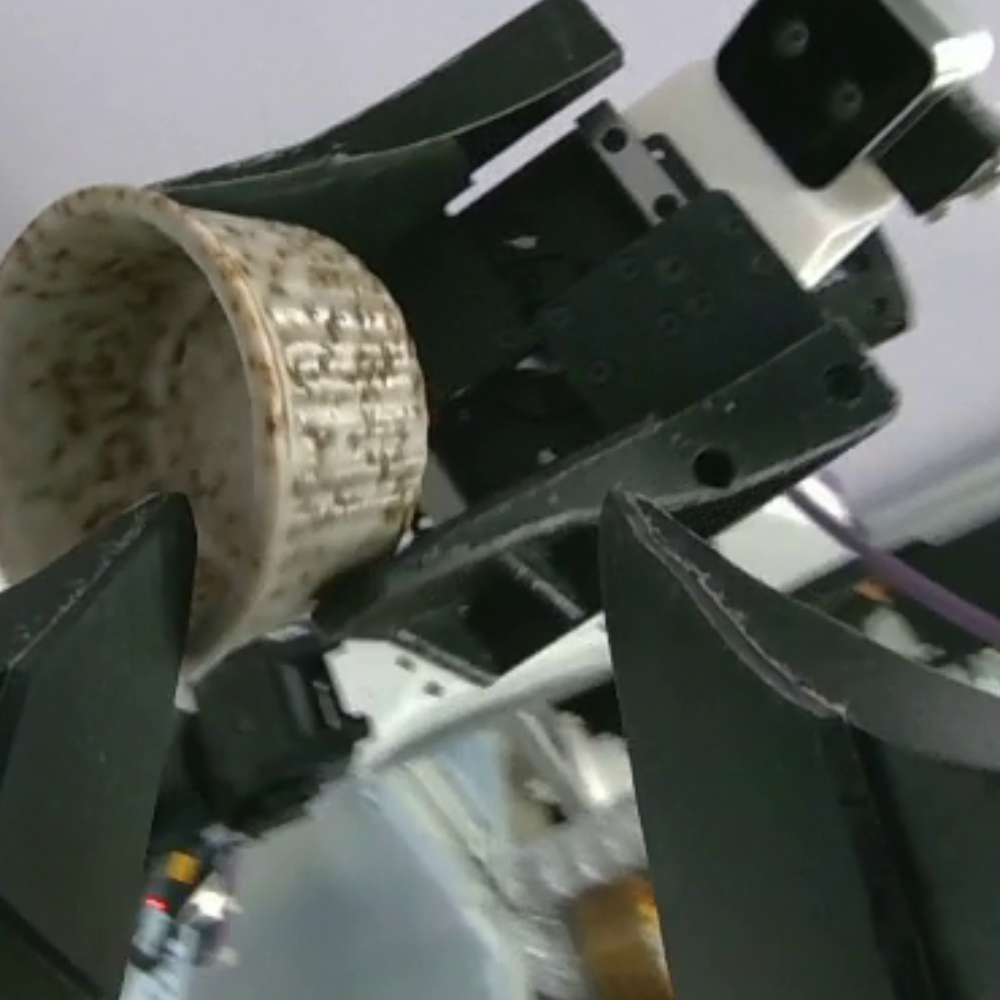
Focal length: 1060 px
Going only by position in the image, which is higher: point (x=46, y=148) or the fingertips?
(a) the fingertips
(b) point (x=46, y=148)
b
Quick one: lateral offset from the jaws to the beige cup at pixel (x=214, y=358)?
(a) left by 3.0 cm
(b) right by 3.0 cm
a
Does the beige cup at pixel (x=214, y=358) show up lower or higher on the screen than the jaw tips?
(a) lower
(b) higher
b
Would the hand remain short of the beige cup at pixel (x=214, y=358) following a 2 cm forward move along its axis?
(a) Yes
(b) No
a
